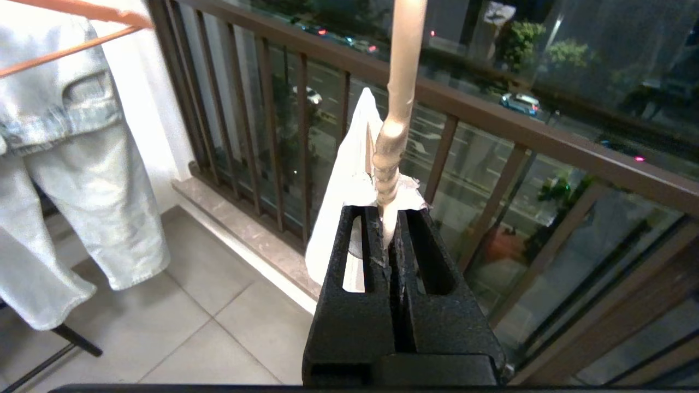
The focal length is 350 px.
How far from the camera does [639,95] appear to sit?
0.493 meters

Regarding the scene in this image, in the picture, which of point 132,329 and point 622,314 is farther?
point 132,329

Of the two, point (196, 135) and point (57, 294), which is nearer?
point (57, 294)

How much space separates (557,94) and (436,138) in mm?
224

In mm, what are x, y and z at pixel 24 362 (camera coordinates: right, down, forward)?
(-1255, 626, 1360)

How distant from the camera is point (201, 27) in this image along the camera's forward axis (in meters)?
0.989

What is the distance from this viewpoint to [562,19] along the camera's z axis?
1.650ft

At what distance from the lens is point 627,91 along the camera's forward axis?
49.8 cm

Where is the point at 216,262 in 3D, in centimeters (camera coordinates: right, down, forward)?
(-61.5, 28.9, 162.4)

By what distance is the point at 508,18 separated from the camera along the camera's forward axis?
21.40 inches

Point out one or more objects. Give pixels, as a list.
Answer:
- shirt collar (349,190)

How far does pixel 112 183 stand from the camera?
875mm

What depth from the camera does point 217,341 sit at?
138.5 cm

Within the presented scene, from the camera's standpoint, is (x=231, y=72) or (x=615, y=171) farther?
(x=231, y=72)

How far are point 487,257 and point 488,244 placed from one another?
43 millimetres

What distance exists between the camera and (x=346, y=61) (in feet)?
2.260

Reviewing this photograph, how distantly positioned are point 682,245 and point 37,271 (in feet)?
4.252

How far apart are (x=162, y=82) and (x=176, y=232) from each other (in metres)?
0.762
